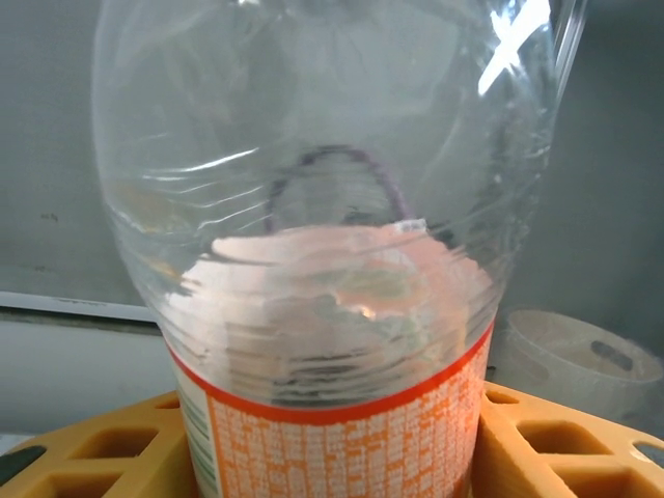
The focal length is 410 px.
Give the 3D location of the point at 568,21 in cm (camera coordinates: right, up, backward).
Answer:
(38.7, 36.7, -65.0)

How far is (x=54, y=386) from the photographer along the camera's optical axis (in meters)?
0.82

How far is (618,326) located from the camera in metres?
0.89

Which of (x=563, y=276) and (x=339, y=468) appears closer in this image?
(x=339, y=468)

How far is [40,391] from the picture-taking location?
32.17 inches

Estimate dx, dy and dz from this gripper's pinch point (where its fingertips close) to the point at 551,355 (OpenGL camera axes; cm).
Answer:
(37.7, -14.5, -59.2)

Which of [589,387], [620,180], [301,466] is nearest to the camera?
[301,466]

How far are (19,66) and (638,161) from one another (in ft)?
3.62

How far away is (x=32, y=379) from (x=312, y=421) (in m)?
0.99

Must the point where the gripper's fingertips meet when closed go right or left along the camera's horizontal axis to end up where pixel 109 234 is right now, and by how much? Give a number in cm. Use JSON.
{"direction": "left", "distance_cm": 39.6}

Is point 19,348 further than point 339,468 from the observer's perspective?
Yes

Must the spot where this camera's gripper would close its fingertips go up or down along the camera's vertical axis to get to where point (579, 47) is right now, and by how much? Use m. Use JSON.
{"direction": "up", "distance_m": 0.384}

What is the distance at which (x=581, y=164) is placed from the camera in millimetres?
767

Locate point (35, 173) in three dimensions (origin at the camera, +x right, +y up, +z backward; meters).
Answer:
(-0.498, 0.129, -0.691)

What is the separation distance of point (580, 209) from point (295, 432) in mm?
902

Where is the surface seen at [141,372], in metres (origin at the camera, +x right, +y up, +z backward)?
(-0.381, -0.254, -0.832)

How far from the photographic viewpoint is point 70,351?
80.2 centimetres

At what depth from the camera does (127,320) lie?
2.611ft

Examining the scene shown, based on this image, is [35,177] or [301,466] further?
[35,177]

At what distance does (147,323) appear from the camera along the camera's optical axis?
0.80m

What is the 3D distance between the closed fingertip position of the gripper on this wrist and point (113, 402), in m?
0.92

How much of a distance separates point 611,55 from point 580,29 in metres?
0.10

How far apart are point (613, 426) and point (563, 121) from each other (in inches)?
32.10

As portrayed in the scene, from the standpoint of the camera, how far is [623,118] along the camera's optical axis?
2.452 ft

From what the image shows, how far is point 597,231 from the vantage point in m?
0.82

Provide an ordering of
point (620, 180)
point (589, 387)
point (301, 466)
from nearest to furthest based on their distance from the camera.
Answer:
1. point (301, 466)
2. point (589, 387)
3. point (620, 180)

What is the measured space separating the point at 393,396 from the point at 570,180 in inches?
34.02
